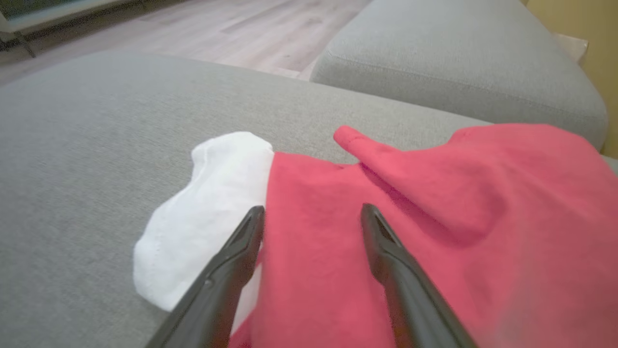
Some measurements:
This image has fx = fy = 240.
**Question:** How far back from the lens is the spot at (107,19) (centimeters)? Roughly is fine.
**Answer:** 168 centimeters

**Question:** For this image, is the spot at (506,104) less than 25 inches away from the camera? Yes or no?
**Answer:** yes

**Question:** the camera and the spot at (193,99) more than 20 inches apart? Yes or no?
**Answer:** no

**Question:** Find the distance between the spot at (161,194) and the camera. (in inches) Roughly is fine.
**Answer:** 7 inches

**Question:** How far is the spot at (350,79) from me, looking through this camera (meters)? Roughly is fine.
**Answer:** 0.46 meters

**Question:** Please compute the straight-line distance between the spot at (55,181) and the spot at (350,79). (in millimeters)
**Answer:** 452 millimeters

